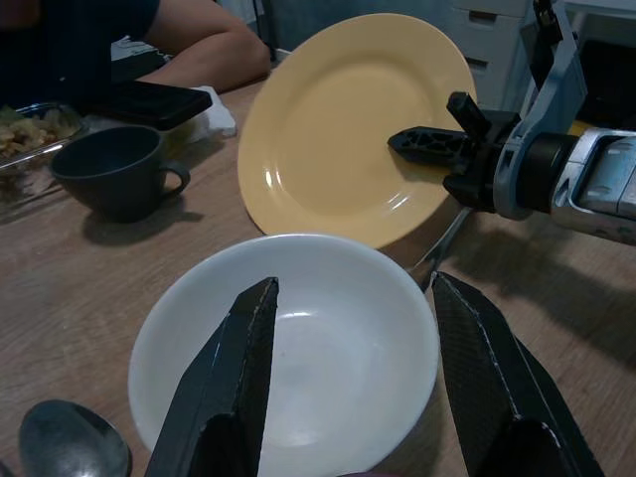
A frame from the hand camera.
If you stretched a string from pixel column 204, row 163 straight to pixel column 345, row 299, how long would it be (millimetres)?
The distance is about 273 mm.
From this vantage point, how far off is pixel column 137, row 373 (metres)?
0.201 m from the camera.
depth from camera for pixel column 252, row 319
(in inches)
The depth is 3.4 in.
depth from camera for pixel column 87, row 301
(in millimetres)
Maybe 309 mm.
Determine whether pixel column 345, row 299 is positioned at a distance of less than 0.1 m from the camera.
no
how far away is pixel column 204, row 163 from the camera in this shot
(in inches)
Approximately 17.6 in.
